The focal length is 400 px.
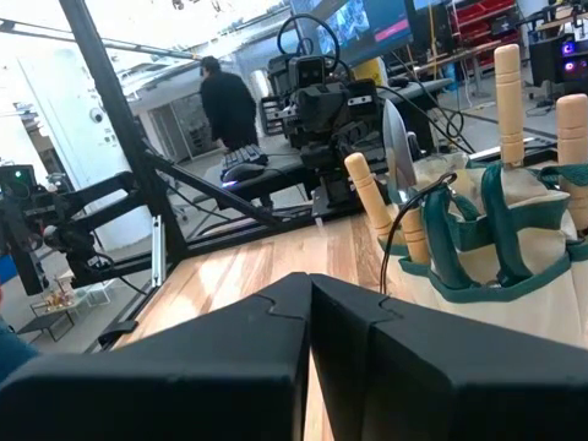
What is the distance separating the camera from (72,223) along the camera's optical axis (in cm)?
84.6

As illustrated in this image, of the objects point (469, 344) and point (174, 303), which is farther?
point (174, 303)

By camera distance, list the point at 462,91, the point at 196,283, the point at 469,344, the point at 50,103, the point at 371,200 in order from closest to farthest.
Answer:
1. the point at 469,344
2. the point at 371,200
3. the point at 196,283
4. the point at 50,103
5. the point at 462,91

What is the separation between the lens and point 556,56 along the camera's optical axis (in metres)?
4.33

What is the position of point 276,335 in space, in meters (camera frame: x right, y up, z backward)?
(-0.003, -0.017, -0.060)

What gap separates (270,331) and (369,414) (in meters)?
0.03

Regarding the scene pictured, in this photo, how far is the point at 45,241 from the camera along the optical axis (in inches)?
32.41

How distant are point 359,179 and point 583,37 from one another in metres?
5.11

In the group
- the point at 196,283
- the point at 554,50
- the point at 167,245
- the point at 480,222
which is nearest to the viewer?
the point at 480,222

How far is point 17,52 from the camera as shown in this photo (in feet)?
10.97

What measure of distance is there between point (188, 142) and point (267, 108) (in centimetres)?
448.8

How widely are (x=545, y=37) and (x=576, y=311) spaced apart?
207.66 inches

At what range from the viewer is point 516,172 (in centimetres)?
28.4

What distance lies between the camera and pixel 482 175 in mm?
258

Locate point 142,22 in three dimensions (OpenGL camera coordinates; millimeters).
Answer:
(-1726, 2251, -4439)

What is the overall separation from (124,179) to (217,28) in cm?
447.2

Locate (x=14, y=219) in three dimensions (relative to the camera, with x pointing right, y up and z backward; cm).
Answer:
(-56.5, 0.1, -76.8)

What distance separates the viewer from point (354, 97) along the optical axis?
0.64 m

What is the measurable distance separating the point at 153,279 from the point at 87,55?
0.43 m

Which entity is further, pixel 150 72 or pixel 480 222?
pixel 150 72

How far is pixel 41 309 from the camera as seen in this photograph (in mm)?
3039

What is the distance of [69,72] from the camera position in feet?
12.00

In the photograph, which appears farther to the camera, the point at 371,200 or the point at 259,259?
the point at 259,259
